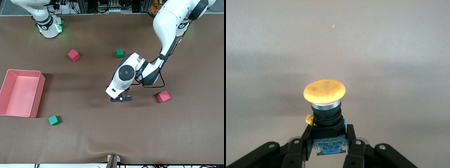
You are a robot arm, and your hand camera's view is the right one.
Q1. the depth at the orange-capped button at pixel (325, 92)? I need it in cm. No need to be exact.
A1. Roughly 12 cm

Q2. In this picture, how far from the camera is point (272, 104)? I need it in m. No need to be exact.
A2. Roughly 0.26 m

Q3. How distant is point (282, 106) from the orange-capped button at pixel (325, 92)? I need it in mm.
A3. Roughly 172 mm

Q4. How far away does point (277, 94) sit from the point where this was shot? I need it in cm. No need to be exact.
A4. Roughly 25 cm

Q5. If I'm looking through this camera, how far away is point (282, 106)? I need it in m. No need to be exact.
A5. Roughly 0.26 m

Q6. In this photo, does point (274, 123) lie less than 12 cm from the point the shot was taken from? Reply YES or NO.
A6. NO

